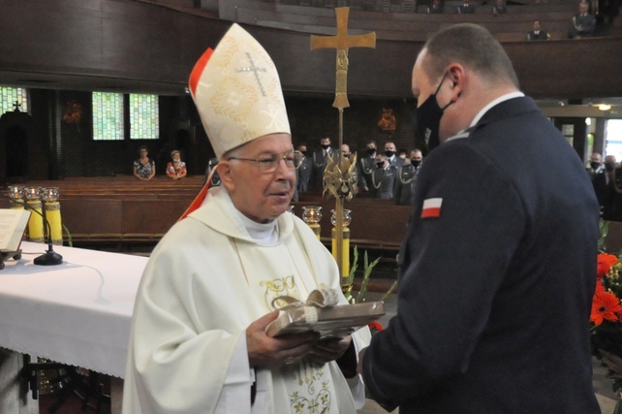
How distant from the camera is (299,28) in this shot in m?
15.2

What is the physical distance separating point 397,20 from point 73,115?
7.68 metres

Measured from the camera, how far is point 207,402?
1.72 metres

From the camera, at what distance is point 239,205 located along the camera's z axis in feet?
6.41

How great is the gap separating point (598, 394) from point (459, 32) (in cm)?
413

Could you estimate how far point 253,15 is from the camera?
15119 mm

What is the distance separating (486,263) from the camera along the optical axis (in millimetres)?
1383

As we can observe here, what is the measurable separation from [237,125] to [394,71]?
14000 mm

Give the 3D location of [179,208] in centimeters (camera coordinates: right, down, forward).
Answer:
(-170, 3, 939)

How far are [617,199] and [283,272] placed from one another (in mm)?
9072

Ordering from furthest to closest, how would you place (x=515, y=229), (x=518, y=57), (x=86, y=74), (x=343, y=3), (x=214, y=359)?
(x=343, y=3) > (x=518, y=57) > (x=86, y=74) > (x=214, y=359) > (x=515, y=229)

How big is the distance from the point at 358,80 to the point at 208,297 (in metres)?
14.1

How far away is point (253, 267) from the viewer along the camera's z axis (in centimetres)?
197

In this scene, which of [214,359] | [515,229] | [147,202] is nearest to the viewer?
[515,229]

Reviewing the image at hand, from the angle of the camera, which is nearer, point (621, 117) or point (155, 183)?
point (155, 183)

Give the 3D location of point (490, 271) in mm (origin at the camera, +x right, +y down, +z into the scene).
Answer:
(346, 125, 1386)

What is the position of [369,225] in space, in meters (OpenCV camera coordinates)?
(0.75, 0.24, 9.31)

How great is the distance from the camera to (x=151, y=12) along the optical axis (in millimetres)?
12103

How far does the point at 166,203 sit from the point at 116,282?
6.17m

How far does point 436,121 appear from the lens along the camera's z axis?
5.41 feet

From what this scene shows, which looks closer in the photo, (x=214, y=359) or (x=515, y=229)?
(x=515, y=229)

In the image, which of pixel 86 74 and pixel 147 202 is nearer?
pixel 147 202

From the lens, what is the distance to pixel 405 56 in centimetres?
1545
